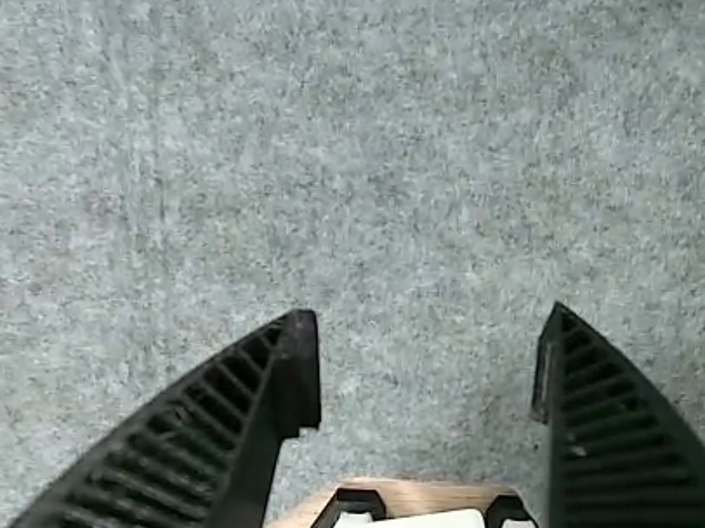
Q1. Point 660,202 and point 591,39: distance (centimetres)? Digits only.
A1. 5.3

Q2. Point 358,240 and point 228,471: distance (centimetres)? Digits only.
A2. 14.9

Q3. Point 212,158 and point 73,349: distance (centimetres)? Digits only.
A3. 8.0

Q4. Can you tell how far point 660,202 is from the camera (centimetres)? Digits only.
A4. 23.6

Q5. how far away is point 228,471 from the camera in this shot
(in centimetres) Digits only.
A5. 9.8

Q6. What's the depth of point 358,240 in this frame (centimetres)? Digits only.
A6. 24.3

